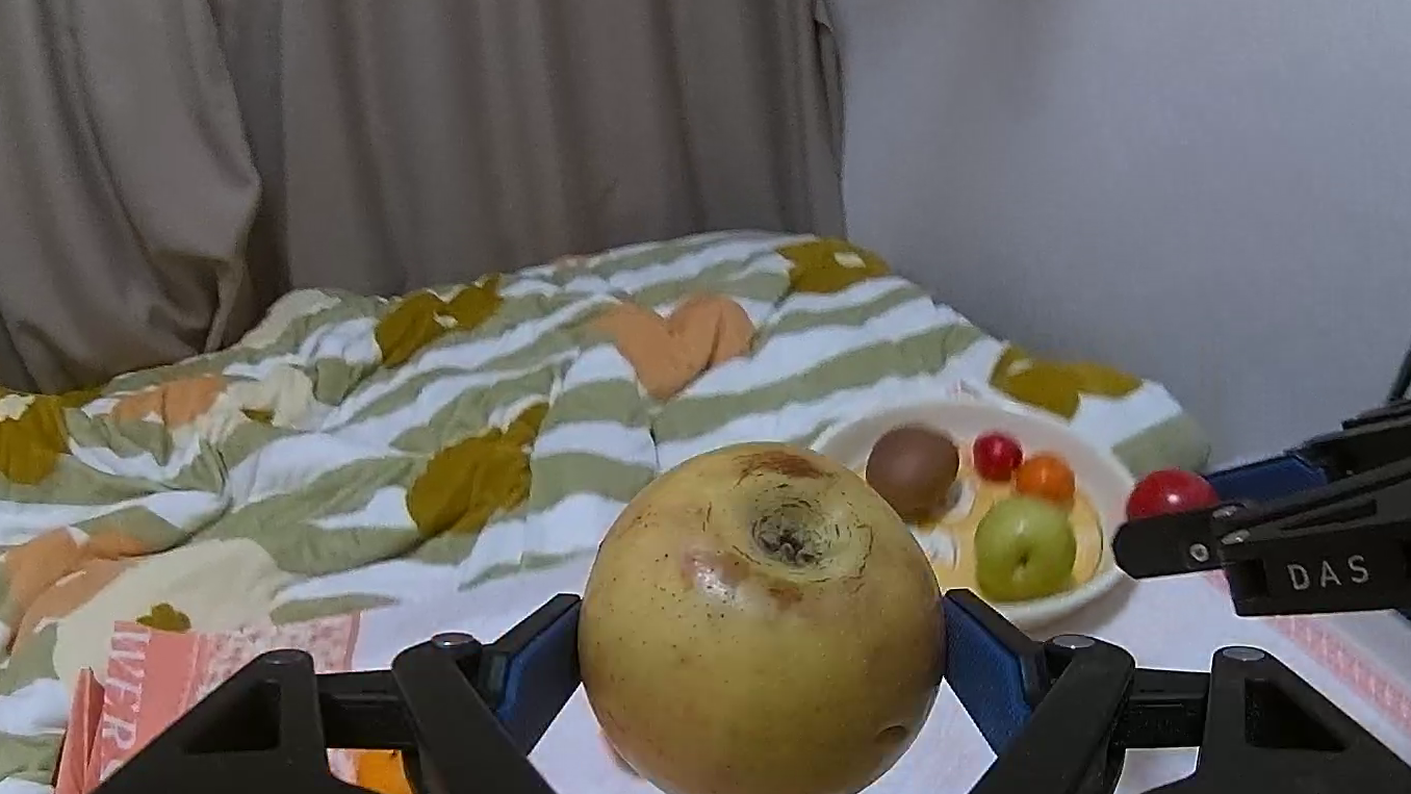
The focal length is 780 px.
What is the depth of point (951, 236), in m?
1.285
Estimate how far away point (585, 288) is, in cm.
120.3
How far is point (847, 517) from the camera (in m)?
0.130
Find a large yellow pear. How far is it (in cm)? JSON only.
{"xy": [760, 626], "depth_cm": 11.3}
